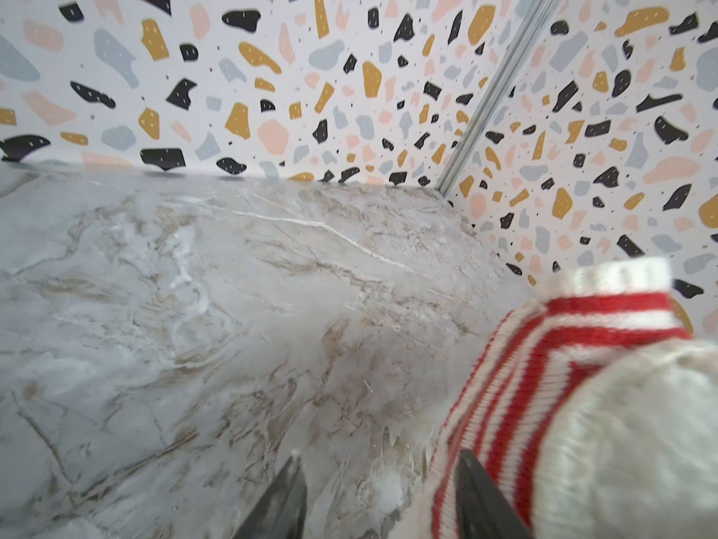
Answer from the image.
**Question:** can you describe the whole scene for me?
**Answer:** a glossy marbled surface stretches back to a corner where two panels covered in colorful irregular flecks meet. on the right, a red and white striped fabric item sits close to the camera, a bit blurry. two dark gripper tips poke in from the bottom edge.

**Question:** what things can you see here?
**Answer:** a marbled surface, patterned wall panels, a soft fabric item and two dark gripper tips.

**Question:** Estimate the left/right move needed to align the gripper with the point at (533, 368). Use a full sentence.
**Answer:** Laterally, the point at (533, 368) lies away from the gripper tips by 0.063m right.

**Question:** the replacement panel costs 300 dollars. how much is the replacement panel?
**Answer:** 300 dollars

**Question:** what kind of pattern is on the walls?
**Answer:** terrazzo-style speckled chips

